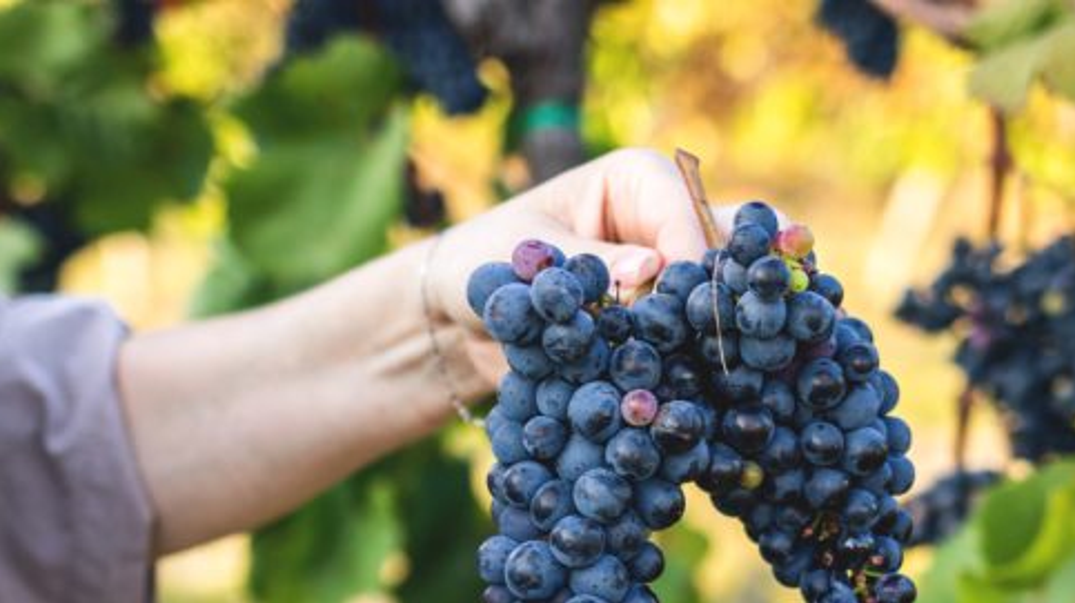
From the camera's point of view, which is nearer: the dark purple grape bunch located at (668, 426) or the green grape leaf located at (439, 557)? The dark purple grape bunch
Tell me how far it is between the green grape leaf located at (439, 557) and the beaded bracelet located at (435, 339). 45.8 cm
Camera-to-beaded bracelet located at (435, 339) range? 83.8 cm
